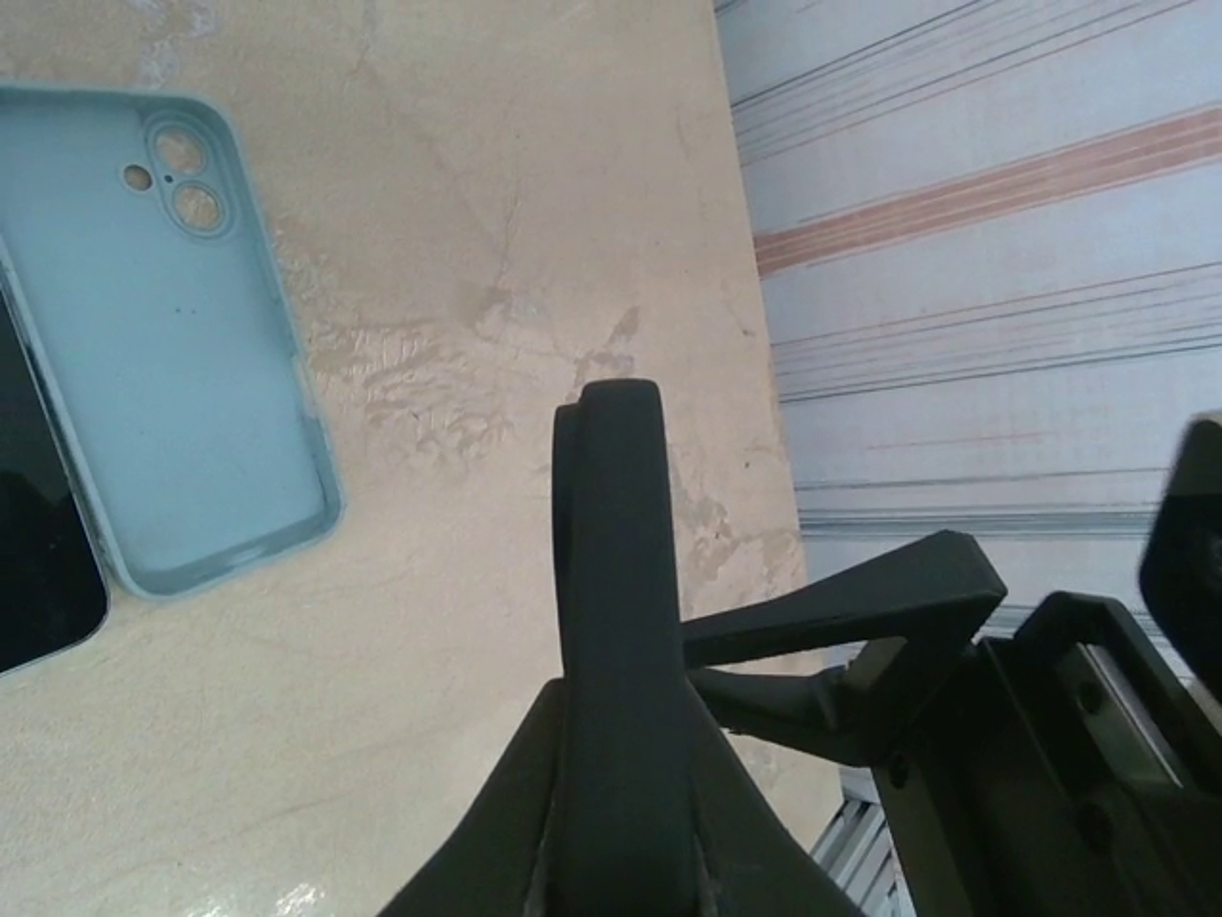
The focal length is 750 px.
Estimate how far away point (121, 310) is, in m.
0.222
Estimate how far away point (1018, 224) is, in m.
0.484
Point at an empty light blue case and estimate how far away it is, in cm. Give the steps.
Location: (174, 344)
Endpoints: (74, 88), (238, 569)
Span in pixels = sqrt((238 - 74)^2 + (569 - 88)^2) = 508 px
Real span: about 15.3 cm
Distance = focal length * real span / span in pixels = 750 * 15.3 / 508 = 22.6 cm
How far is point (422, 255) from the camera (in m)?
0.311
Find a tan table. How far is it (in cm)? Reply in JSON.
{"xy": [480, 287], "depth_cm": 33.3}
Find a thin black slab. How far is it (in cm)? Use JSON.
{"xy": [39, 554], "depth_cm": 19.7}
